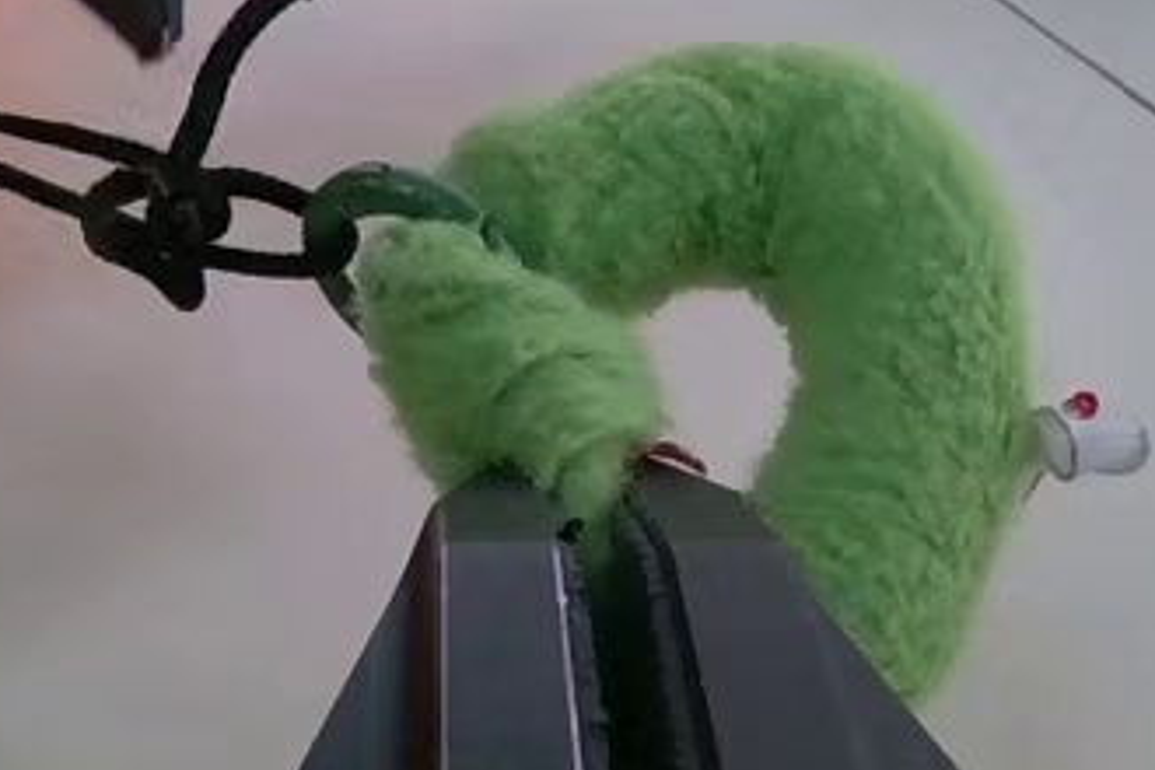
Grasp planning: width of the knot seen at (502, 365)?
~17 mm
How far into the scene is the knot seen at (502, 365), counting from the camera?
~98 mm
